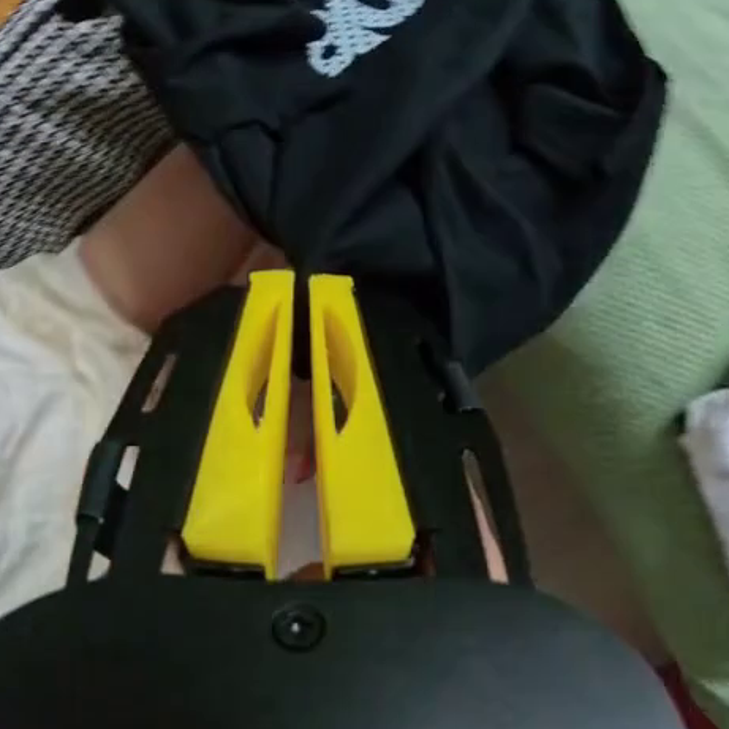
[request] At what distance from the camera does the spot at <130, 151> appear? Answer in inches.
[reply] 33 inches.
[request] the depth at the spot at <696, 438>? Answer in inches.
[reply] 12 inches.
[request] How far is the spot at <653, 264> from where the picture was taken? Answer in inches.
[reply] 12 inches.
